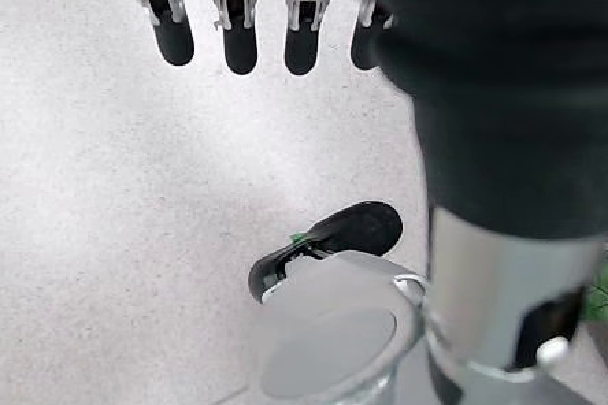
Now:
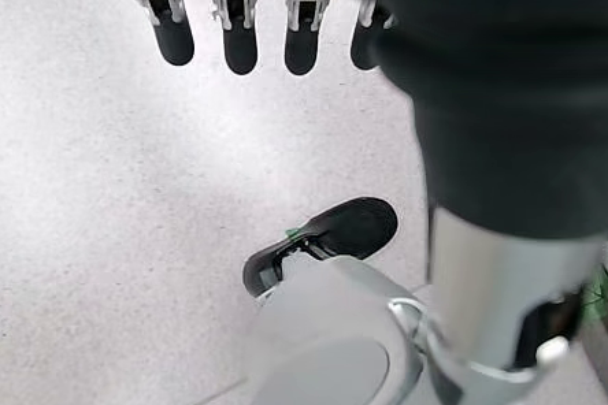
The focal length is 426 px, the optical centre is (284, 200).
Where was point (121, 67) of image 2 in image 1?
[127, 80]
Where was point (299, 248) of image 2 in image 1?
[302, 253]
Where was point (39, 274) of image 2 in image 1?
[52, 282]
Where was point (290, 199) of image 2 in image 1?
[294, 204]
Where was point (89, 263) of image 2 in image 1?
[100, 270]
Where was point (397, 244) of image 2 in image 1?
[402, 247]
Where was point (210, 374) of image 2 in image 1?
[217, 378]
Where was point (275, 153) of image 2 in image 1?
[279, 159]
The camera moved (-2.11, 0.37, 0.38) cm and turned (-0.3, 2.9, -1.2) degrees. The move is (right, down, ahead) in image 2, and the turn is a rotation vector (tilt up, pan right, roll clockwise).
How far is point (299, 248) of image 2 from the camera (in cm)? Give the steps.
Match in image 1: (302, 253)
Lens distortion: small
Without the rotation = (302, 253) rotated by (0.3, -2.9, 1.2) degrees = (279, 251)
Disparity in x = 279 - 299 = -20 px
Pixels from centre = 279 - 284 = -5 px
Depth = (focal length · move right - pixels from centre · move ahead) / disparity = (426 · (-2.11) - (-5) · 0.38) / (-20) = (-898.86 - (-1.9)) / (-20) = -896.96 / (-20) = 44.8 cm
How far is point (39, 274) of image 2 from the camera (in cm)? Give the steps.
Match in image 1: (52, 282)
Lens distortion: small
Without the rotation = (52, 282) rotated by (0.3, -2.9, 1.2) degrees = (22, 277)
Disparity in x = 22 - 39 = -17 px
Pixels from centre = 22 - 284 = -262 px
Depth = (focal length · move right - pixels from centre · move ahead) / disparity = (426 · (-2.11) - (-262) · 0.38) / (-17) = (-898.86 - (-99.56)) / (-17) = -799.3 / (-17) = 47.0 cm
